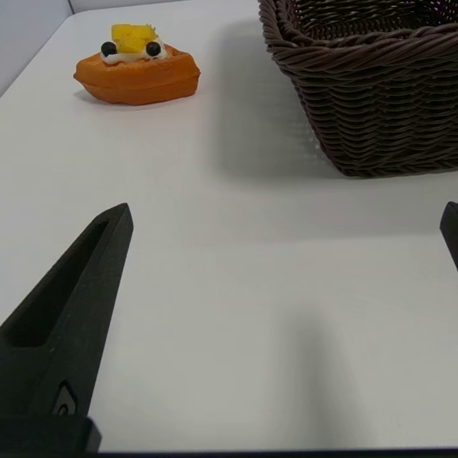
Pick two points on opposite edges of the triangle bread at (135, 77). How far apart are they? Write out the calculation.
Actual size ≈ 6.9 cm
Edges: (116, 103), (163, 42)
Apparent size = sqrt((163 - 116)^2 + (103 - 42)^2) = 77 px
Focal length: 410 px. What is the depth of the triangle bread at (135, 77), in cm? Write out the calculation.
Depth = focal length * actual size / apparent size = 410 * 6.9 / 77 = 36.7 cm
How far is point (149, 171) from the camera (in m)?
0.306
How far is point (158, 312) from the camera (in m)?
0.218
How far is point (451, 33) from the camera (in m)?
0.185
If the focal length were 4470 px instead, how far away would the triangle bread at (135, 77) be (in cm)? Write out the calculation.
Depth = focal length * actual size / apparent size = 4470 * 6.9 / 77 = 400.6 cm
